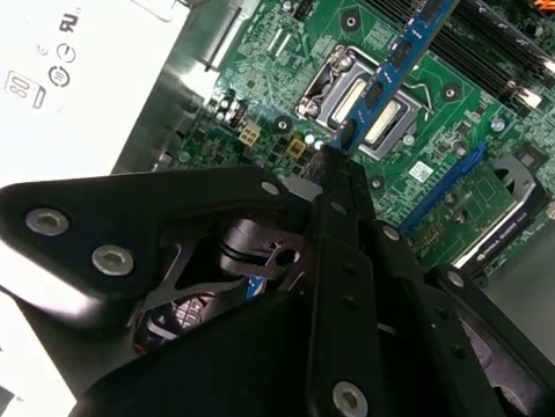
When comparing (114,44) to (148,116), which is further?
(148,116)

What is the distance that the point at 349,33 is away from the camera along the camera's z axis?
264 millimetres

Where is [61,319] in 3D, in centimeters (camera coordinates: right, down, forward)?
(-3.3, 1.7, 7.1)

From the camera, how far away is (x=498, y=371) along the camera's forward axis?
10.1cm

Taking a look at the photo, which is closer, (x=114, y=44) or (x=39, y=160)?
(x=114, y=44)

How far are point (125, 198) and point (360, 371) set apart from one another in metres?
0.052

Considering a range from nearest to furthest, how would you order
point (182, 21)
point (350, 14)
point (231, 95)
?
point (182, 21), point (350, 14), point (231, 95)

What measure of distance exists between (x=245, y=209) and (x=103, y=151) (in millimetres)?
78

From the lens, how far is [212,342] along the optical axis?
0.237 ft

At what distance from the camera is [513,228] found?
0.239 metres

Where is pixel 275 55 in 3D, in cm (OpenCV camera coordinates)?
(-0.1, -9.2, 27.4)

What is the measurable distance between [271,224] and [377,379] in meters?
0.050

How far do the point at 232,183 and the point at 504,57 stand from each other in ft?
0.732

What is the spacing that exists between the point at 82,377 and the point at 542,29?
27.7 cm

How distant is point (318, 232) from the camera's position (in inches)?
4.19

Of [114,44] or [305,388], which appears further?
[114,44]

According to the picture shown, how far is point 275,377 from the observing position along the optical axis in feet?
0.234

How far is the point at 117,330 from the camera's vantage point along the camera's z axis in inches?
2.91

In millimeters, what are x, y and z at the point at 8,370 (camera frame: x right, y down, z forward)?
(-46, 28, 81)

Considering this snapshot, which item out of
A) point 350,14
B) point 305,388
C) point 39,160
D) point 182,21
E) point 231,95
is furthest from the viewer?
point 231,95

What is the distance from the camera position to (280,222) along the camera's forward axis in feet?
0.372

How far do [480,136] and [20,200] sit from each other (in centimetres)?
27.6

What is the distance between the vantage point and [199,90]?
0.957ft
